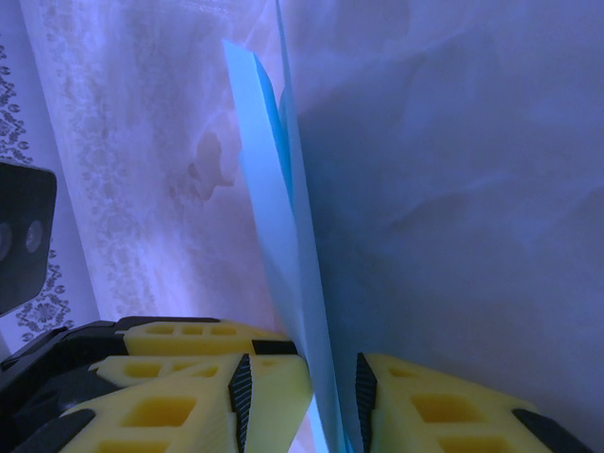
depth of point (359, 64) 9.1 centimeters
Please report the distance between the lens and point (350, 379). 12.0 centimeters
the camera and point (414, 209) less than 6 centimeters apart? No
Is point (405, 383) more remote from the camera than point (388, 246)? No
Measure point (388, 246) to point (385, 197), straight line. 1.3 centimeters
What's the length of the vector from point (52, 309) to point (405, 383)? 67.9 centimeters
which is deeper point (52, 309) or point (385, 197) Point (52, 309)
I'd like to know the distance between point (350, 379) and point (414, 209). 6.3 centimeters
